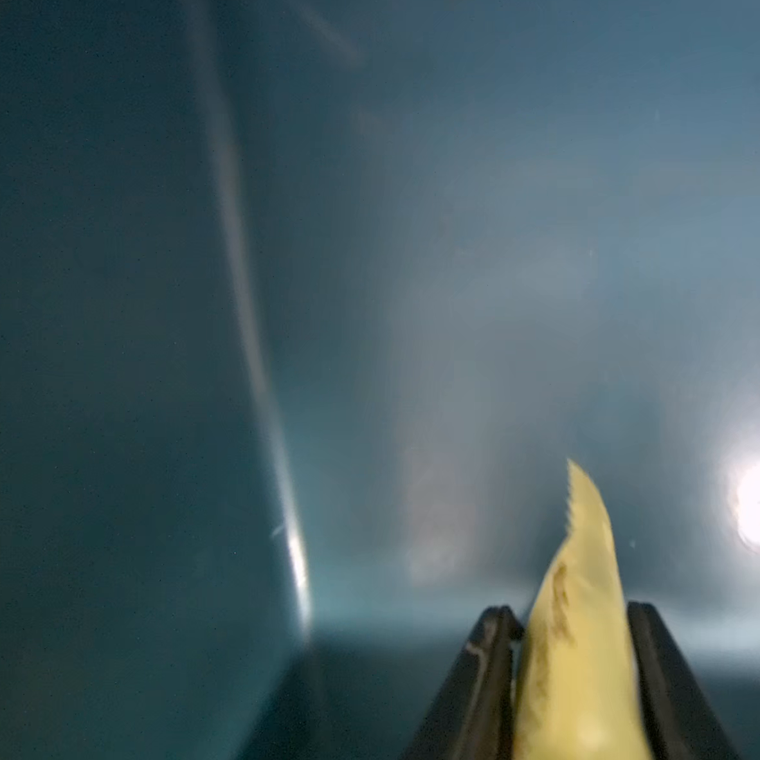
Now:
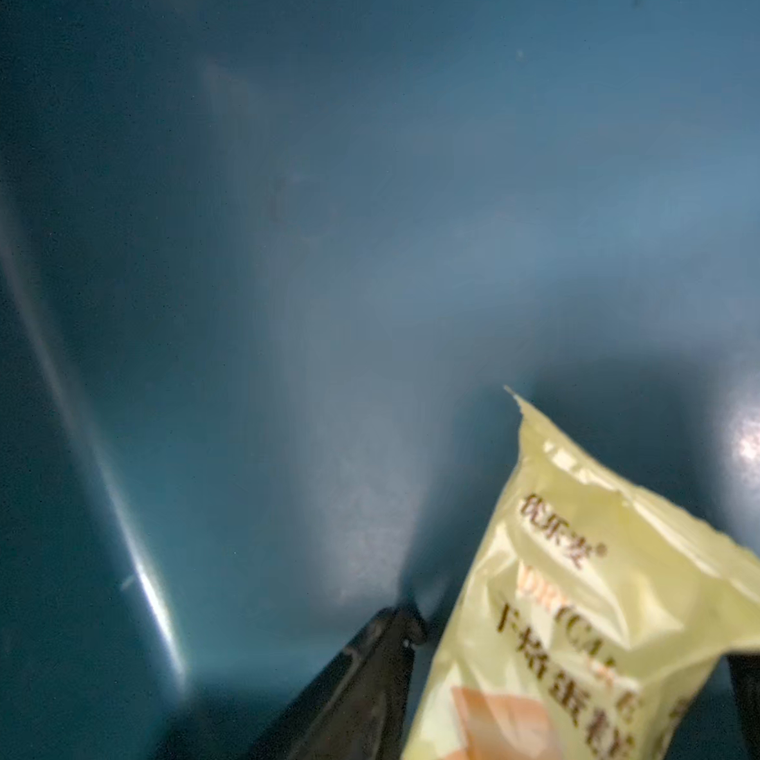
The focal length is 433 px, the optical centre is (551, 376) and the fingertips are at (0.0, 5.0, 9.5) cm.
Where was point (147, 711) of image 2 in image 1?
[279, 641]
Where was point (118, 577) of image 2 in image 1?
[272, 525]
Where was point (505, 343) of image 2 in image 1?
[584, 358]
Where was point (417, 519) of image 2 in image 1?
[490, 508]
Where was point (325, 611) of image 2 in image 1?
[412, 576]
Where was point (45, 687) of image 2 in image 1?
[225, 601]
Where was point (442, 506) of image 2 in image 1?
[518, 497]
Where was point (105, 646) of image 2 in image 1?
[261, 579]
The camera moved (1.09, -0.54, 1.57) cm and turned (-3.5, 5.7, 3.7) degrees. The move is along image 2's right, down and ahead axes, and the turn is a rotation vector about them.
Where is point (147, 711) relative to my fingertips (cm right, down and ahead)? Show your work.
Match in image 1: (279, 641)
Lens distortion: small
Corrected for the turn = (279, 641) rotated by (3.5, -5.7, -3.7) degrees = (245, 641)
Disparity in x = 245 - 147 = 98 px
Pixels from centre = 245 - 551 = -306 px
Depth = (focal length * move right - pixels from centre * move ahead) / disparity = (433 * 1.09 - (-306) * 1.57) / 98 = (471.97 - (-480.42)) / 98 = 952.39 / 98 = 9.7 cm
Right of the camera: about -9.1 cm
Down from the camera: about 7.1 cm
From the fingertips = (right, down, depth) - fingertips = (-9.1, 7.1, 9.7) - (0.0, 5.0, 9.5) = (-9.1, 2.1, 0.2) cm
If I closed now, would that point be between the fingertips? no
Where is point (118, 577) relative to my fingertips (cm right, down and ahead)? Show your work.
Match in image 1: (272, 525)
Lens distortion: small
Corrected for the turn = (272, 525) rotated by (3.5, -5.7, -3.7) degrees = (224, 525)
Disparity in x = 224 - 118 = 106 px
Pixels from centre = 224 - 551 = -327 px
Depth = (focal length * move right - pixels from centre * move ahead) / disparity = (433 * 1.09 - (-327) * 1.57) / 106 = (471.97 - (-513.39)) / 106 = 985.36 / 106 = 9.3 cm
Right of the camera: about -9.3 cm
Down from the camera: about 4.1 cm
From the fingertips = (right, down, depth) - fingertips = (-9.3, 4.1, 9.3) - (0.0, 5.0, 9.5) = (-9.3, -0.9, -0.2) cm
If I closed now, would that point be between the fingertips? no
